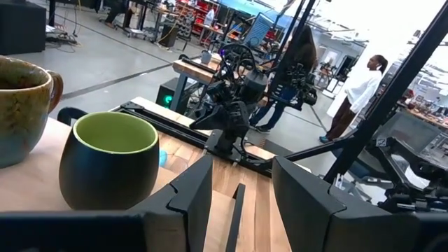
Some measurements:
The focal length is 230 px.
Input: in the cam frame, jaws up or down toward the green mug at (108,168)
Output: Down.
Input: How far forward must the end effector still travel before its fingertips come level with the green mug at (108,168)?
Output: 9.4 cm.
Input: How far left/right must the TCP travel to sit in line with the green mug at (108,168)?
Output: Left: 12.3 cm.
